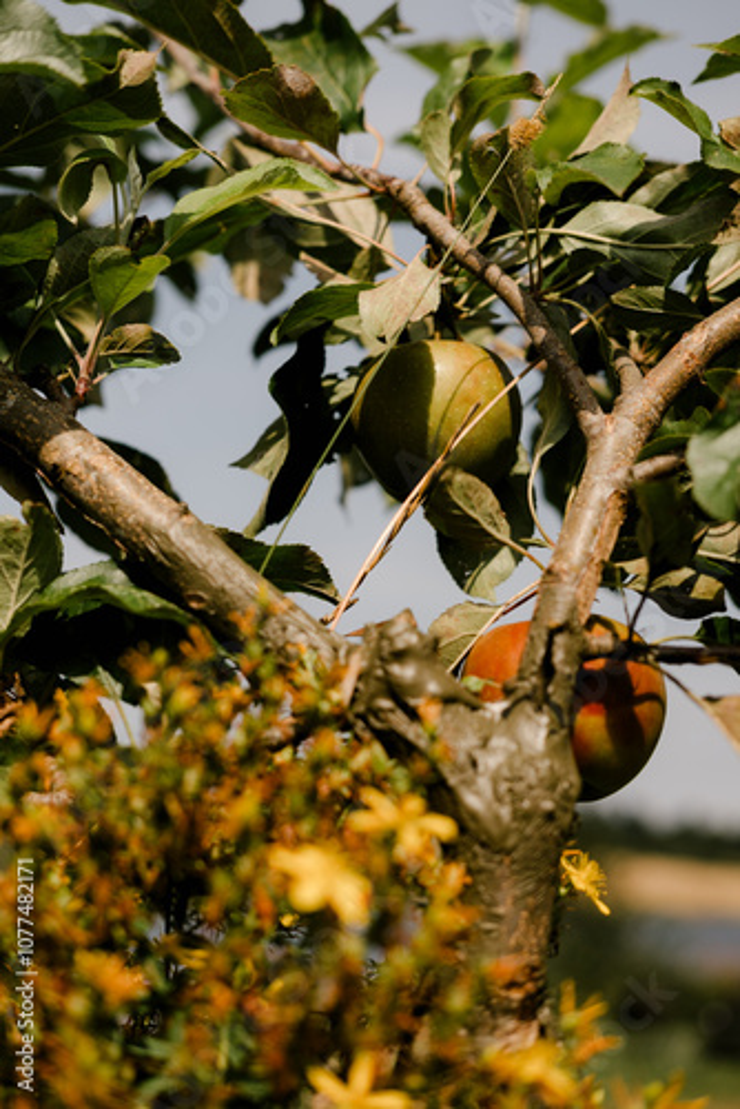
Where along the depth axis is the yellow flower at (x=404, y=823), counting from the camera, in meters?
Its depth is about 0.427 meters.
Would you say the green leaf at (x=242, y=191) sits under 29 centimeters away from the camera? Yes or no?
no
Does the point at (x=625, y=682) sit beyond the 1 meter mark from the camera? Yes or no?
no
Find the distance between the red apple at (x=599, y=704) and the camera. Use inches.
The red apple at (x=599, y=704) sits about 22.2 inches away.
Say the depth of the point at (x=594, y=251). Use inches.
25.2 inches from the camera.
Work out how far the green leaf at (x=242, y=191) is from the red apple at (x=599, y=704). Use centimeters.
About 23.4 centimeters apart.
